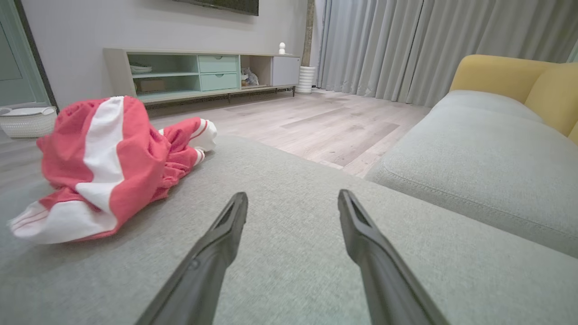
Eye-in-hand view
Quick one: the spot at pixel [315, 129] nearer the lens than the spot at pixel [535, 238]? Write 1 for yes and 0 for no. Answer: 0
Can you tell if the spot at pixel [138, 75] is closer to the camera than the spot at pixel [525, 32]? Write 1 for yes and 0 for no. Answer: 1
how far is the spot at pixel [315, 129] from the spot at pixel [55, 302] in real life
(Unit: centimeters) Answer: 176
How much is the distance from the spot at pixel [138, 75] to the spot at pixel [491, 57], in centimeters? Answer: 302
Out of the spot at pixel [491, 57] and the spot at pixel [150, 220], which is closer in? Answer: spot at pixel [150, 220]
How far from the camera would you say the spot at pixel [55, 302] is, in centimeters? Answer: 16
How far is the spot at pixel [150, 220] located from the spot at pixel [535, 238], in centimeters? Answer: 57
